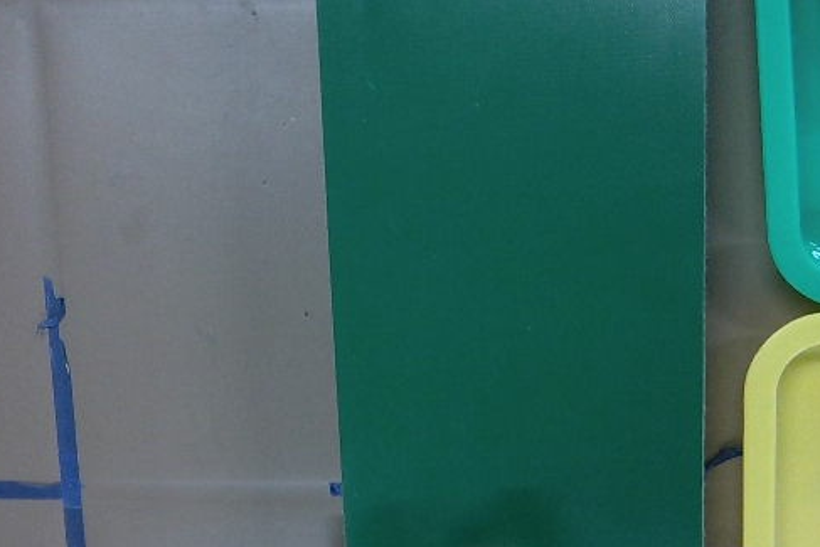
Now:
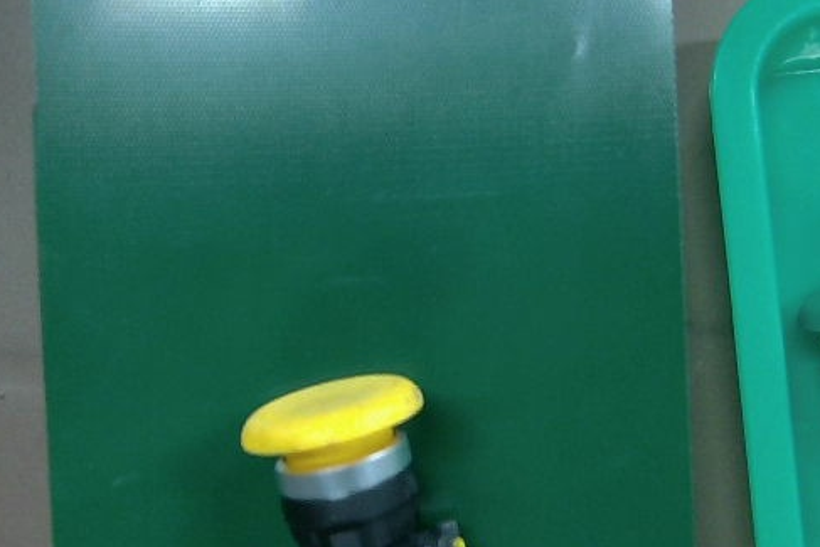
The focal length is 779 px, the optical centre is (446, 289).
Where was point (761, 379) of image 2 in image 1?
out of view
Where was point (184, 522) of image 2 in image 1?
[389, 18]
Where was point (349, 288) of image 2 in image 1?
out of view
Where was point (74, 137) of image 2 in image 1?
out of view
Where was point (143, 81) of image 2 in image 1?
out of view
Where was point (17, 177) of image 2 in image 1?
out of view
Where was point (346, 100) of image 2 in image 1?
out of view
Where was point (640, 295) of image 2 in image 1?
out of view
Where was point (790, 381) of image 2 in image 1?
out of view
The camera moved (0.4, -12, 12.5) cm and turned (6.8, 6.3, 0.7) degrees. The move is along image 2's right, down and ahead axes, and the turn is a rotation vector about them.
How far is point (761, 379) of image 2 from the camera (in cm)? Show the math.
Match in image 1: out of view, so can't triangulate
Depth by eye ≈ 22.7 cm
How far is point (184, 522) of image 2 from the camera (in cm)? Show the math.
Match in image 1: (389, 18)
Lens distortion: small
Corrected for the turn = (389, 18) rotated by (-6.8, -6.3, -0.7) degrees = (302, 116)
Disparity in y = 116 − 522 = -406 px
Pixels from centre = 116 − 289 = -173 px
Depth = (focal length × move down − pixels from centre × move ahead) / disparity = (779 × (-12) − (-173) × 12.5) / (-406) = (-9348 − (-2162.5)) / (-406) = -7185.5 / (-406) = 17.7 cm
